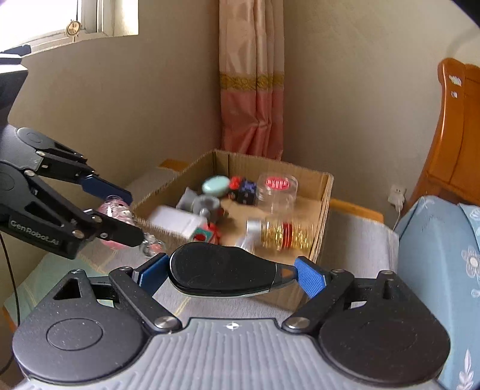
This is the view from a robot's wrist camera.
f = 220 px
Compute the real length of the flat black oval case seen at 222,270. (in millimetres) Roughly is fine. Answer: Probably 76 millimetres.
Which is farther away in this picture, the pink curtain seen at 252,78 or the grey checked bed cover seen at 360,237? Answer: I think the pink curtain.
